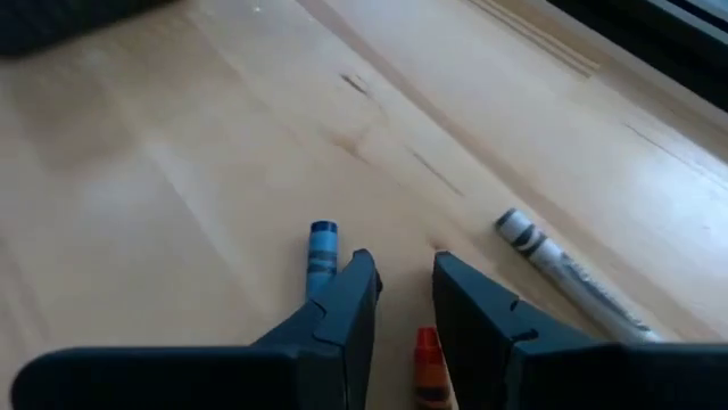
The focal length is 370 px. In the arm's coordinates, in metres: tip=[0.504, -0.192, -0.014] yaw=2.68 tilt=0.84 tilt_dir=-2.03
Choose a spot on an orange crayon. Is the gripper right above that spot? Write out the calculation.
Orange crayon: at (427, 363)
Spot straight below the gripper: (406, 268)
Gap right in the picture: about 0.002 m
Gap up in the picture: about -0.027 m
Picture right, in the arm's axes = (cos(yaw), sin(yaw)) = (cos(2.68), sin(2.68)) = (-0.895, 0.445)
Picture up, in the arm's axes = (-sin(yaw), cos(yaw)) = (-0.445, -0.895)
Move = gap right * picture right + gap up * picture up = 0.002 * (-0.895, 0.445) + (-0.027) * (-0.445, -0.895) = (0.010, 0.025) m
New position = tip + move = (0.504, -0.192) + (0.010, 0.025) = (0.514, -0.167) m
Distance to move = sqrt(0.010^2 + 0.025^2) = 0.027 m
Lined up (within 0.02 m)? 0.027 >= 0.02, so no
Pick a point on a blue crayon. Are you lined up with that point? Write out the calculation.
Blue crayon: at (322, 253)
Spot straight below the gripper: (406, 268)
Gap right in the picture: about -0.022 m
Gap up in the picture: about -0.002 m
Picture right, in the arm's axes = (cos(yaw), sin(yaw)) = (cos(2.68), sin(2.68)) = (-0.895, 0.445)
Picture up, in the arm's axes = (-sin(yaw), cos(yaw)) = (-0.445, -0.895)
Move = gap right * picture right + gap up * picture up = -0.022 * (-0.895, 0.445) + (-0.002) * (-0.445, -0.895) = (0.021, -0.008) m
New position = tip + move = (0.504, -0.192) + (0.021, -0.008) = (0.525, -0.200) m
Distance to move = sqrt(0.021^2 + (-0.008)^2) = 0.022 m
Lined up (within 0.02 m)? 0.022 >= 0.02, so no
